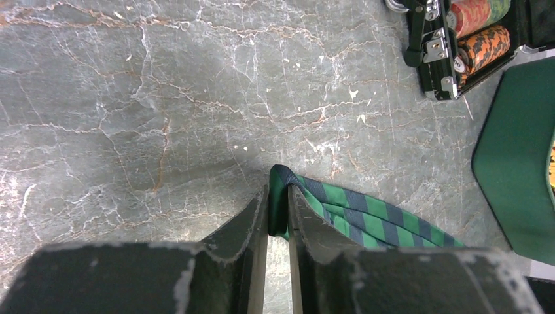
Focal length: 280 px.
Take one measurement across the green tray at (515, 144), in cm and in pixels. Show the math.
Physical span ≈ 31.2 cm
Edge pixels: (513, 67), (513, 248)
Span in the image = 248 - 67 = 181 px
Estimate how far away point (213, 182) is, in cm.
18.0
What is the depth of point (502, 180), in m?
0.374
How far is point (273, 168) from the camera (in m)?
0.192
